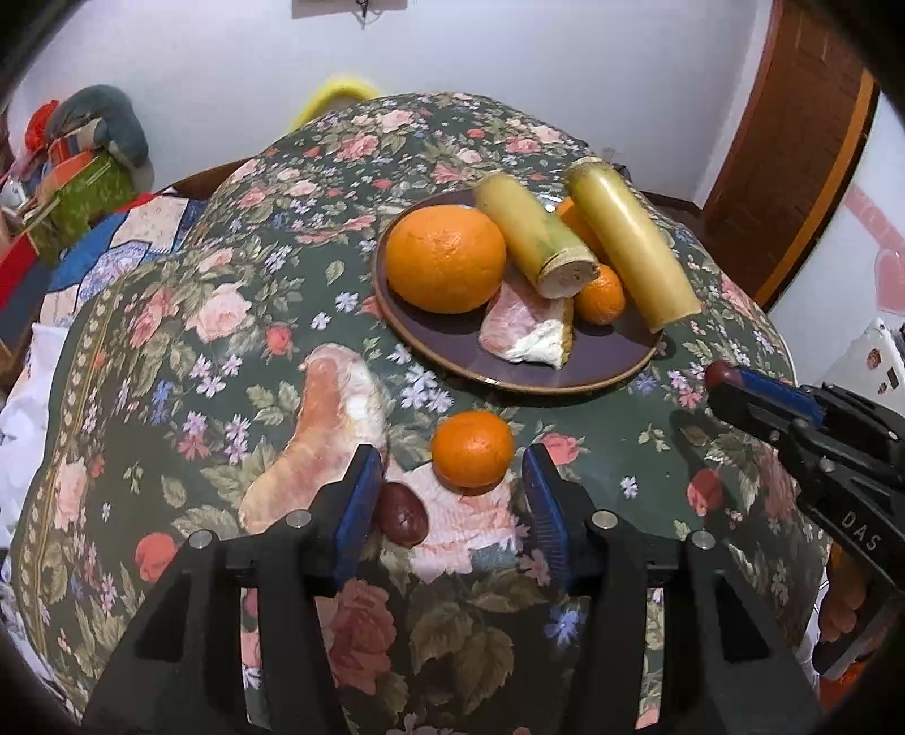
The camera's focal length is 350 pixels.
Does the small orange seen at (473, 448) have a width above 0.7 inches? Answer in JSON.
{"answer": true}
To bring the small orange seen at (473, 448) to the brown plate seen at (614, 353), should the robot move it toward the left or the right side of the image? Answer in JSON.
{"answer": "right"}
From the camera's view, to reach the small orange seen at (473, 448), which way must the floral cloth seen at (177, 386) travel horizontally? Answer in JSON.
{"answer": "right"}
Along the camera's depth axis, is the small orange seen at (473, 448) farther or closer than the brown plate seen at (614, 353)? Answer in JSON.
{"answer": "closer"}
